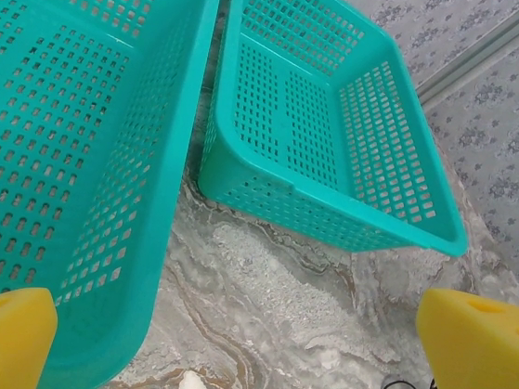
lateral move to align with the teal baskets located at (300, 126) - Right 3.3 inches
fingers to the teal baskets located at (300, 126) forward along the gripper's pointing direction - 14.8 inches
